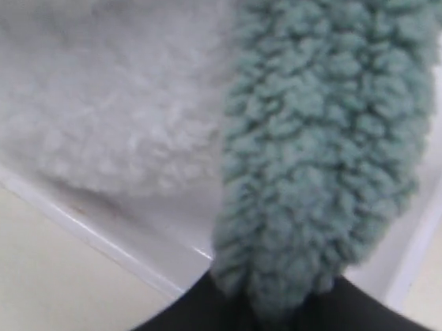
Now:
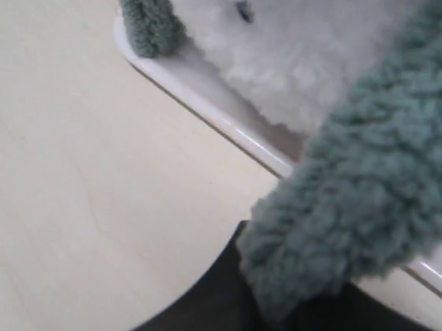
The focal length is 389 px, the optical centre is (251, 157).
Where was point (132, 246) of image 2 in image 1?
out of view
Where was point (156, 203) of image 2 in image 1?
out of view
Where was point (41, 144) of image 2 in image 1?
out of view
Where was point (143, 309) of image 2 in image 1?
out of view
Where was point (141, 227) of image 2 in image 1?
out of view
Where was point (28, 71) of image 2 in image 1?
out of view
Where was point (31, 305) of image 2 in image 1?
out of view
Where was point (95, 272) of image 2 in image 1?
out of view
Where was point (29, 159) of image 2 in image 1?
out of view
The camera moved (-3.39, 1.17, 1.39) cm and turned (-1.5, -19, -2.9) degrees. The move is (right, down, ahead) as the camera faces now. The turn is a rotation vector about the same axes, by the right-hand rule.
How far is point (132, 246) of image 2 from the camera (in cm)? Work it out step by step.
Same point in image 1: out of view, so can't triangulate
Depth ≈ 17.7 cm
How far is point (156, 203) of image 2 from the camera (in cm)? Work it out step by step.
Same point in image 1: out of view, so can't triangulate
Depth ≈ 18.1 cm
